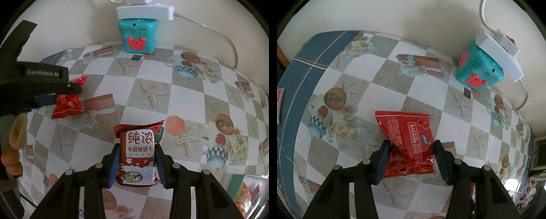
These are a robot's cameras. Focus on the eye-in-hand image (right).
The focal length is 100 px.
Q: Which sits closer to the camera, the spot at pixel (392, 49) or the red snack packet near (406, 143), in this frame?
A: the red snack packet near (406, 143)
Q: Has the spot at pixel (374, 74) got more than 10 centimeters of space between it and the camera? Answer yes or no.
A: yes
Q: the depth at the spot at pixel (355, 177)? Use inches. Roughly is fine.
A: 2 inches
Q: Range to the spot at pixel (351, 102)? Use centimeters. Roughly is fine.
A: 14 centimeters
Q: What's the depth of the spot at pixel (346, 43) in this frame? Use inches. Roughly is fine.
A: 7 inches
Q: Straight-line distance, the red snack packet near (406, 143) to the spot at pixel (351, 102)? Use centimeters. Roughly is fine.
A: 11 centimeters
